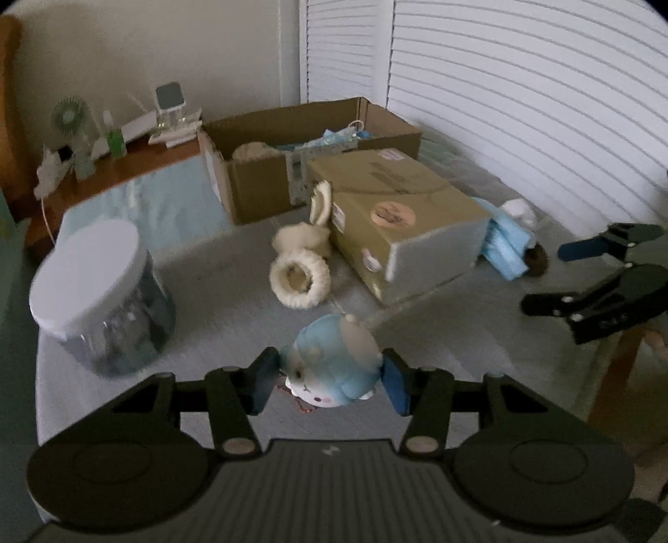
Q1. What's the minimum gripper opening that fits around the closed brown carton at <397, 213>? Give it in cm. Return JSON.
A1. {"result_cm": 3.0}

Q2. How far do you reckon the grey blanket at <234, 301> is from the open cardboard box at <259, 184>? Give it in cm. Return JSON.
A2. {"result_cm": 10.9}

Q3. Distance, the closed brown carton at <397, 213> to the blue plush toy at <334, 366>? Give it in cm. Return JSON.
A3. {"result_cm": 11.8}

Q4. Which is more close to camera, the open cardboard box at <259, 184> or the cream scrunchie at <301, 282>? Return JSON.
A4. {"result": "cream scrunchie"}

